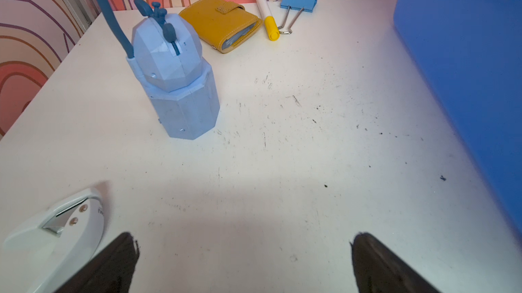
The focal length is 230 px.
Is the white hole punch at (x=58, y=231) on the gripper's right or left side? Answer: left
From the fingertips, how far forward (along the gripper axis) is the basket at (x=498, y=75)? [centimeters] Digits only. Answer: 7.8
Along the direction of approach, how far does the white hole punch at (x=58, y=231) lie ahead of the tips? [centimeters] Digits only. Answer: 5.2
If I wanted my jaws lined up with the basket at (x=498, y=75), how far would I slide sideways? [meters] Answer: 0.163 to the right
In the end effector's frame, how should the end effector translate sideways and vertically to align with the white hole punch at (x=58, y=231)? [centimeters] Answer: 13.6 to the left, 5.8 down
